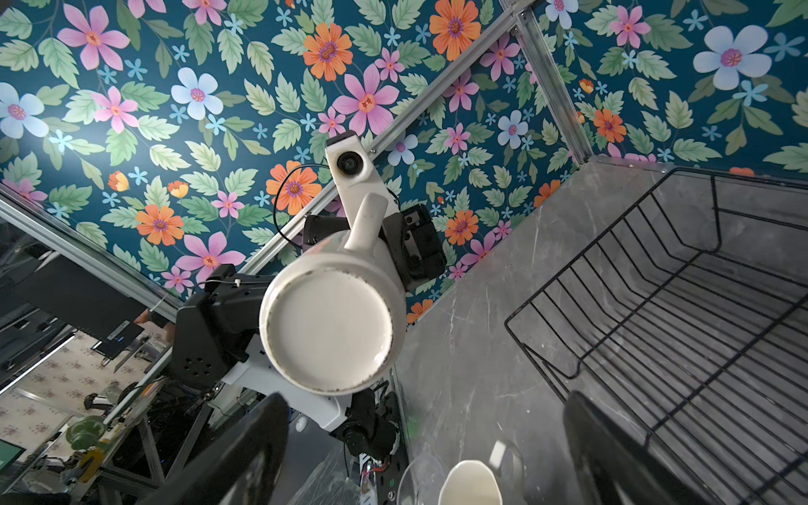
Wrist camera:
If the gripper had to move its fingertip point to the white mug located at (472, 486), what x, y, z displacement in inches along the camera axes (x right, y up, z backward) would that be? 2.6, -8.6, -9.6
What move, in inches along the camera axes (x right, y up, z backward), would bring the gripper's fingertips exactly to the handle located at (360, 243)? -1.3, 2.1, -2.8
